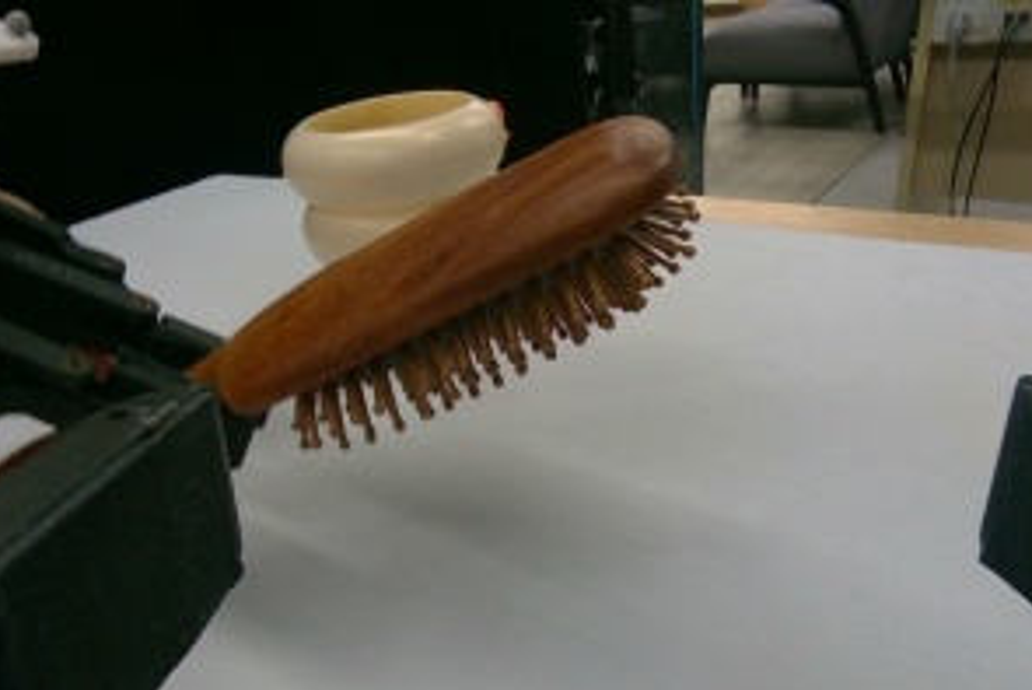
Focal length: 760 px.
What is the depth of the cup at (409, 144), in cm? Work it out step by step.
True size ≈ 9.9 cm
Opposite edges: (301, 199), (495, 102)
Size in pixels = sqrt((495 - 301)^2 + (199 - 102)^2) = 217 px
Depth = focal length * true size / size in pixels = 760 * 9.9 / 217 = 34.7 cm
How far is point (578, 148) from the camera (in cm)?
16.3
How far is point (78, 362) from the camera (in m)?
0.201
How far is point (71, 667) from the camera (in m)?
0.062
